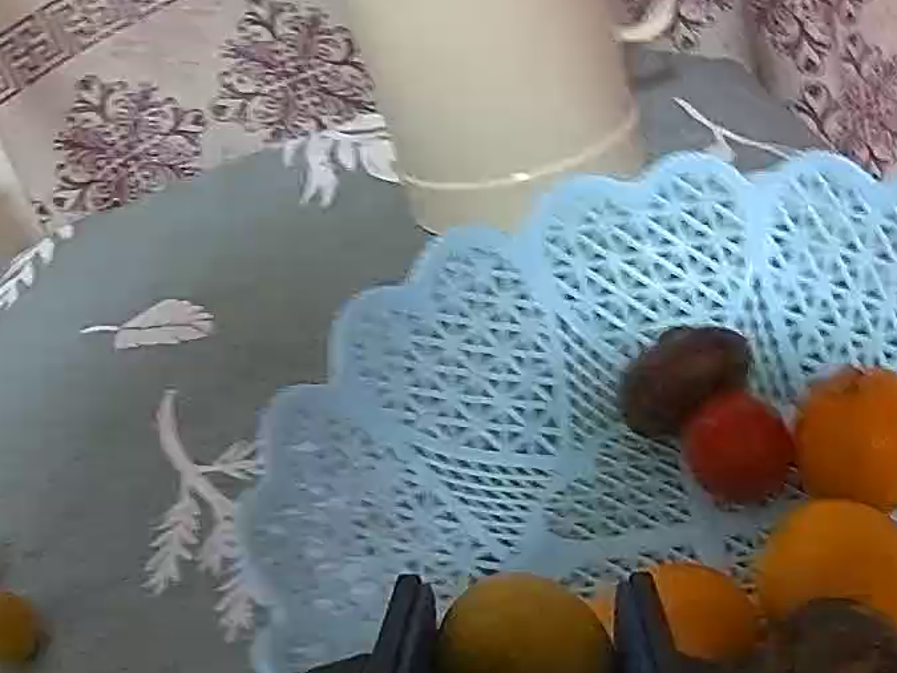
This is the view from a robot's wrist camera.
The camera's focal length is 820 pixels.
**Question:** If both were identical tools, which would look smaller to this wrist camera, the yellow-green round fruit seen at x=526, y=657 or the small yellow-green fruit seen at x=4, y=624?
**Answer:** The small yellow-green fruit.

**Question:** In a nearest-first ordering of the yellow-green round fruit seen at x=526, y=657 and the red tomato seen at x=739, y=444 by distance from the camera, would placing the red tomato seen at x=739, y=444 first be wrong or correct?
**Answer:** Wrong.

**Question:** Which side of the small yellow-green fruit seen at x=4, y=624, right or left from the camera's view, can a gripper come in from sideways with no risk of bumping the red tomato seen at x=739, y=444?
**Answer:** Left.

**Question:** To help someone find the small yellow-green fruit seen at x=4, y=624, should I tell them to look right of the red tomato seen at x=739, y=444 in the image?
**Answer:** No.

